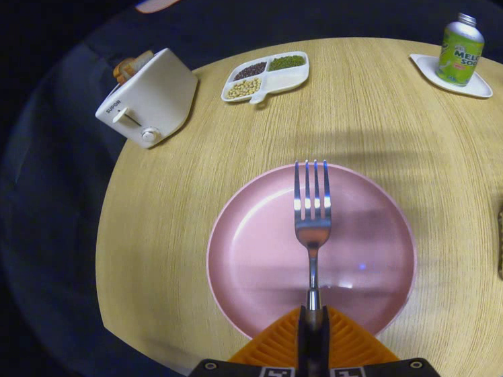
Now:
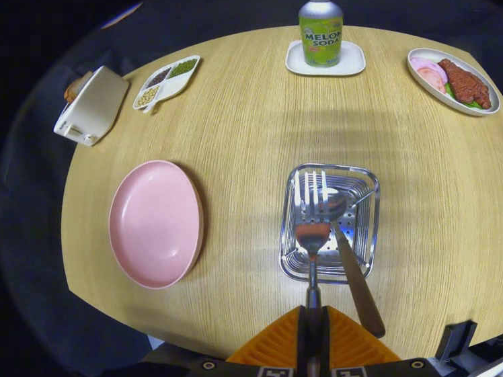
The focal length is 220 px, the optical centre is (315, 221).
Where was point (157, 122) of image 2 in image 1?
[271, 119]
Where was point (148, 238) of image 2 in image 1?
[288, 278]
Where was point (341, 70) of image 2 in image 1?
[475, 91]
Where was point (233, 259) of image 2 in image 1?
[434, 296]
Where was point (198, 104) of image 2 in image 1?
[336, 103]
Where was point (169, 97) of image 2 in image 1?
[284, 90]
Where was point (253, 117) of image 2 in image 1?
[423, 126]
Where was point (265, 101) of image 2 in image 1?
[428, 112]
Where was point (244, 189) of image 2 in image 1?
[443, 208]
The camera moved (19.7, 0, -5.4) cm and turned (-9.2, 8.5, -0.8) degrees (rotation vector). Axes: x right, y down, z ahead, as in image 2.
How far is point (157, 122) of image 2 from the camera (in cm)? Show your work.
In image 1: (271, 119)
Lens distortion: too large to triangulate
Estimated depth ≈ 29.2 cm
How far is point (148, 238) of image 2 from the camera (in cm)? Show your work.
In image 1: (288, 278)
Lens distortion: too large to triangulate
Estimated depth ≈ 27.0 cm
